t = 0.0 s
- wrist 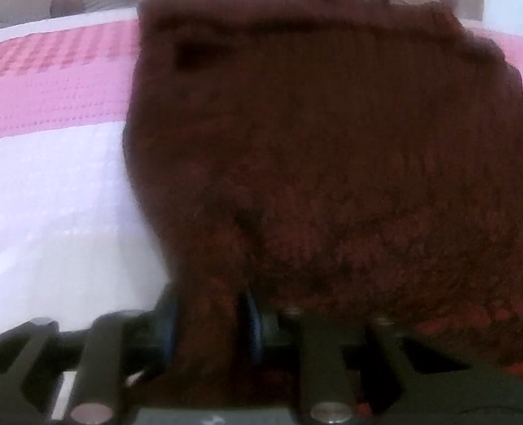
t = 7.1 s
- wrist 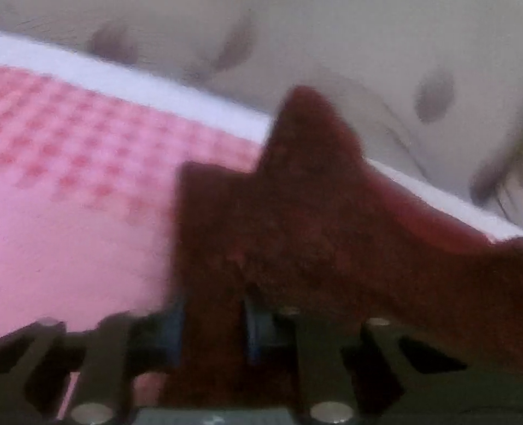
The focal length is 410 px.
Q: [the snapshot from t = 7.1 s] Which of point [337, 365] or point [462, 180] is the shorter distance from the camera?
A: point [337, 365]
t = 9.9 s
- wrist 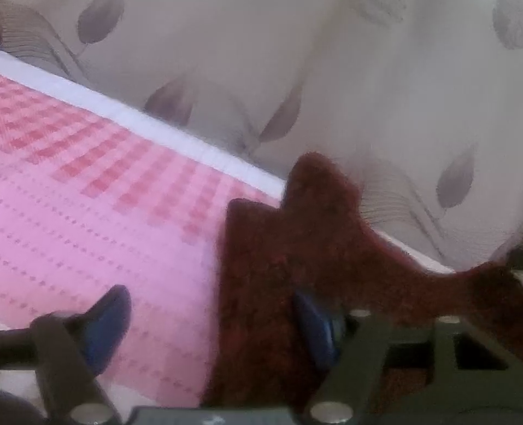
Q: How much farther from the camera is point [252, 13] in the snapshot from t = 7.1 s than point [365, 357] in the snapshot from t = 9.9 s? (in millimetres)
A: 306 mm
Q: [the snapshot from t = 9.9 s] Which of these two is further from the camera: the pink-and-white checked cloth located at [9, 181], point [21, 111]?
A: point [21, 111]
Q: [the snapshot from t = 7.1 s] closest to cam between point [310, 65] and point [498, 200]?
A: point [310, 65]
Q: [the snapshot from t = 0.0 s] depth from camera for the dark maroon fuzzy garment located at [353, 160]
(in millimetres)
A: roughly 213 mm
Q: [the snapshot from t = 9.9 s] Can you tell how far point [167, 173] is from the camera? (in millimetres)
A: roughly 358 mm
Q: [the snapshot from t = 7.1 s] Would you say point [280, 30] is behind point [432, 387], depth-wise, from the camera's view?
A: yes
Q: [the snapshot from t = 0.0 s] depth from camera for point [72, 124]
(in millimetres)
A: roughly 286 mm
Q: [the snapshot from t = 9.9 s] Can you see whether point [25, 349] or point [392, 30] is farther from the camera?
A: point [392, 30]
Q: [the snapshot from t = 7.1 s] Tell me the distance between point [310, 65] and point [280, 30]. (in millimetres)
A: roughly 54 mm
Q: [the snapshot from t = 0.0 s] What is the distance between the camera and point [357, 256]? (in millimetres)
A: roughly 165 mm
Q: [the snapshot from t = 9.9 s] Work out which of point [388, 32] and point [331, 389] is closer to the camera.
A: point [331, 389]
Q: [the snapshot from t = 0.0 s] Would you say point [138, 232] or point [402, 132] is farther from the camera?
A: point [402, 132]
